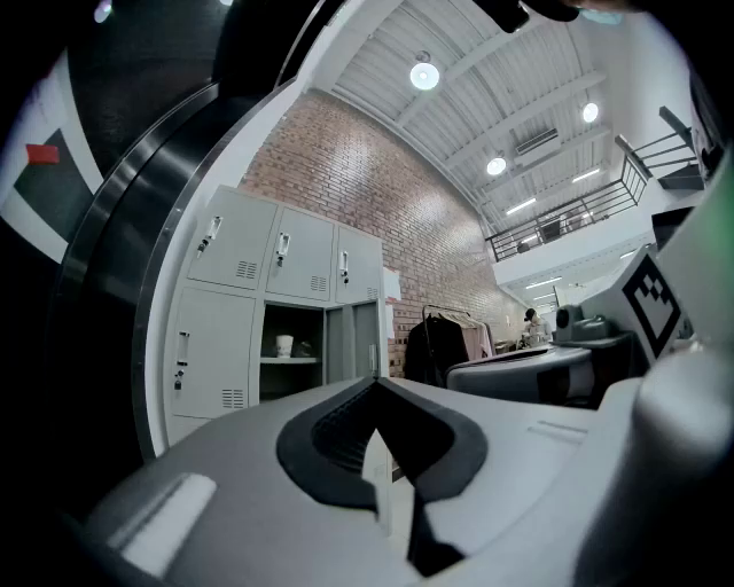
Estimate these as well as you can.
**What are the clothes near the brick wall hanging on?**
A clothes rack

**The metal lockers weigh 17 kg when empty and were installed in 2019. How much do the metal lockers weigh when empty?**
The metal lockers weigh 17 kg when empty.

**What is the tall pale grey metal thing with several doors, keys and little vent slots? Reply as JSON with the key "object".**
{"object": "locker cabinet"}

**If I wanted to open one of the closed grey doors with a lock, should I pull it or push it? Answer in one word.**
Pull

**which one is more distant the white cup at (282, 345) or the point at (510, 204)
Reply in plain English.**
The point at (510, 204) is further.

